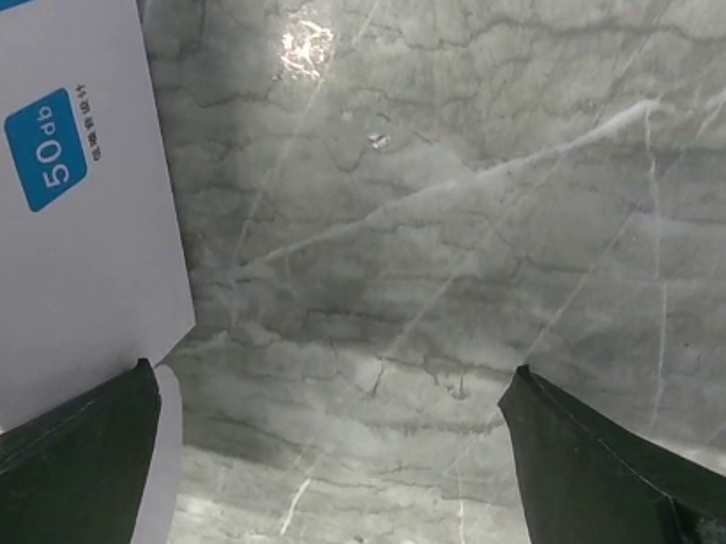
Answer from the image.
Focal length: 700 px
larger camera distance the spot at pixel x=465, y=421 or the spot at pixel x=668, y=332: The spot at pixel x=465, y=421.
the spot at pixel x=476, y=468 camera range: 16.7 centimeters.
shallower of the spot at pixel x=643, y=142 and the spot at pixel x=9, y=481: The spot at pixel x=9, y=481.
the spot at pixel x=718, y=392 depth (from camera): 13.5 centimeters.
